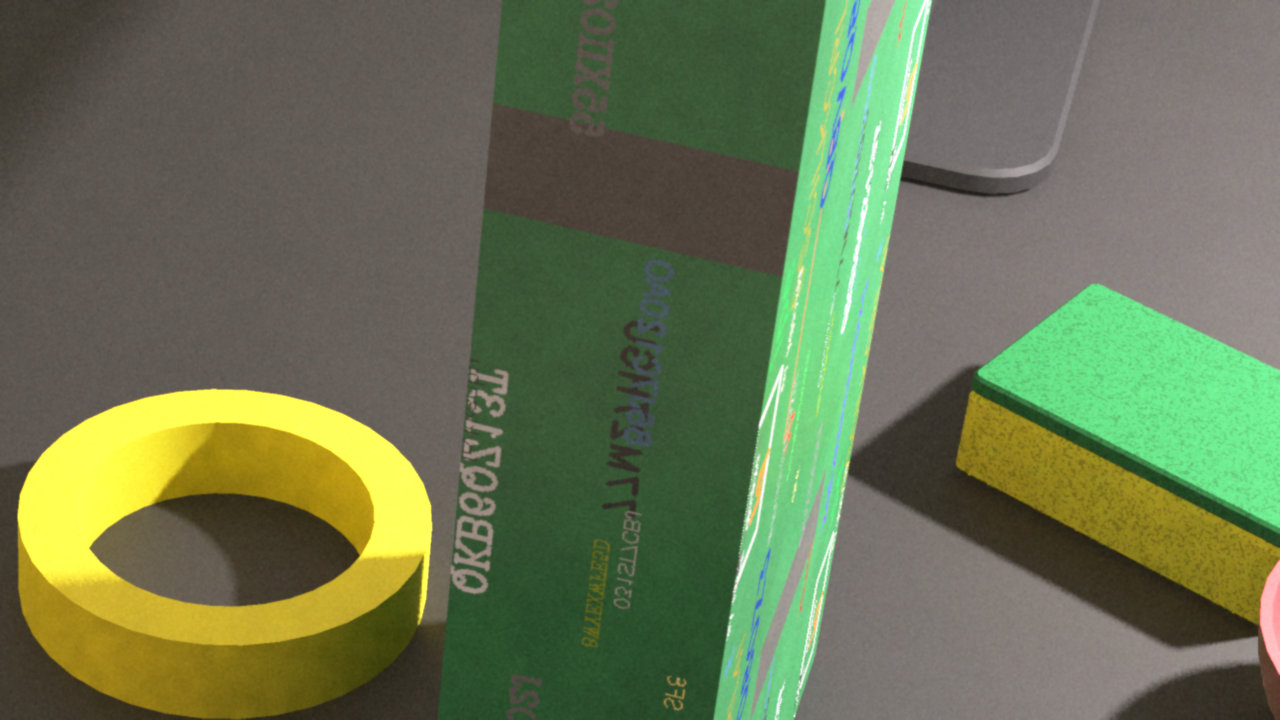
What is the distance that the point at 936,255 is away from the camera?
1.00 m

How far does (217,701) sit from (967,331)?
28.5cm

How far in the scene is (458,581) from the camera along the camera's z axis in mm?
605

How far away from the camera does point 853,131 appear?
612 mm

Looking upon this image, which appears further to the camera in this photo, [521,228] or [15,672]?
[15,672]

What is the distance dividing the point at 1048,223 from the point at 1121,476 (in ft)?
0.55

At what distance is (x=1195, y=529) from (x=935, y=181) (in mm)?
204

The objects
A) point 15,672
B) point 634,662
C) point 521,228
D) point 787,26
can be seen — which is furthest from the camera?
point 15,672

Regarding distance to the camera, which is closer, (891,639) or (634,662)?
(634,662)

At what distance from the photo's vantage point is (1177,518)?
861 millimetres

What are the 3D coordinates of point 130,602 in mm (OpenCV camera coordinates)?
(-125, 60, 785)

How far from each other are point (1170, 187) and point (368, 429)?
1.054ft

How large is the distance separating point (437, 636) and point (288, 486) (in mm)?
66

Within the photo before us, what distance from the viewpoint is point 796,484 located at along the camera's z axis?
66.6 centimetres

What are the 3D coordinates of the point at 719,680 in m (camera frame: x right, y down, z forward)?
(0.015, 0.061, 0.602)

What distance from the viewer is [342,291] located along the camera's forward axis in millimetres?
946

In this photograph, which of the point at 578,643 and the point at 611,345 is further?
the point at 578,643

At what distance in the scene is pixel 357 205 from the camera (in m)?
0.98

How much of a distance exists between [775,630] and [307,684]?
148 mm

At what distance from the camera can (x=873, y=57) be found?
617 millimetres

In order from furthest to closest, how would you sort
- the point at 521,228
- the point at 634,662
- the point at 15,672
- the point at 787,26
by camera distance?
1. the point at 15,672
2. the point at 634,662
3. the point at 521,228
4. the point at 787,26

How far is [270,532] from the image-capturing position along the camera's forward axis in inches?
33.49

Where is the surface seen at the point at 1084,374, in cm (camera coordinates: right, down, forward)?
(12.4, 0.4, 89.1)
